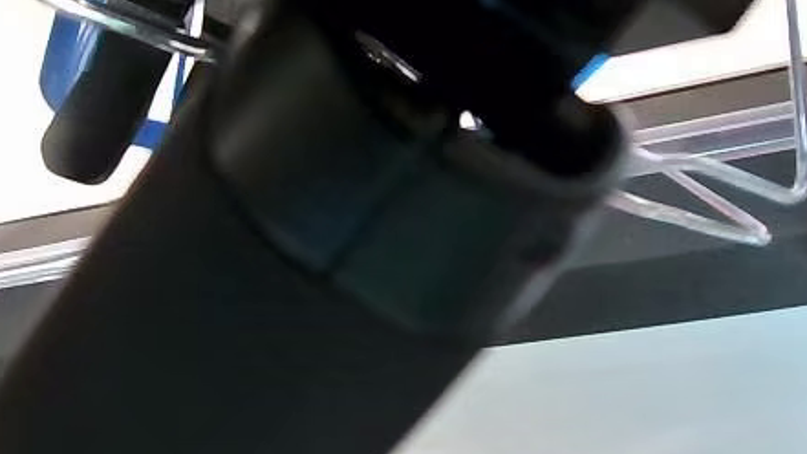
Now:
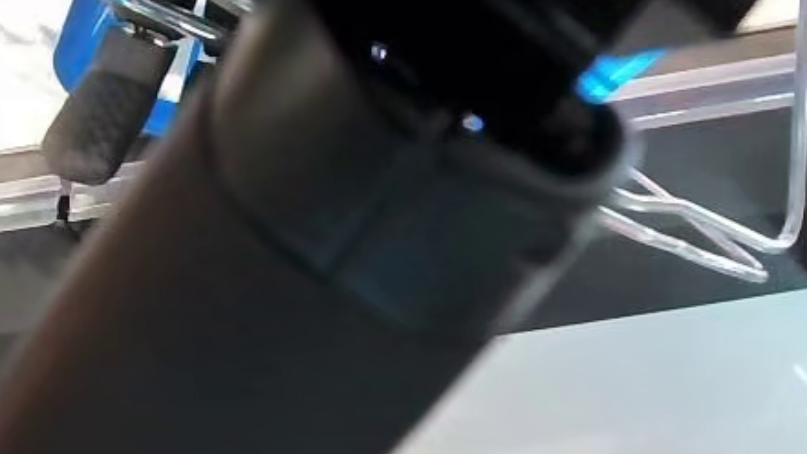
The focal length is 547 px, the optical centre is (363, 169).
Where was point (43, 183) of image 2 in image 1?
hidden
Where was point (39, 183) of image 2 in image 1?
hidden
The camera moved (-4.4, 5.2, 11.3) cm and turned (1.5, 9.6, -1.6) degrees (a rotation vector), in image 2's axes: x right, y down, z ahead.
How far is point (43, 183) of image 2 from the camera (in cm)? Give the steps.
Match in image 1: hidden, so can't triangulate
Depth ≈ 49.9 cm
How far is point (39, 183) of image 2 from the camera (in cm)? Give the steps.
Match in image 1: hidden, so can't triangulate
Depth ≈ 49.9 cm
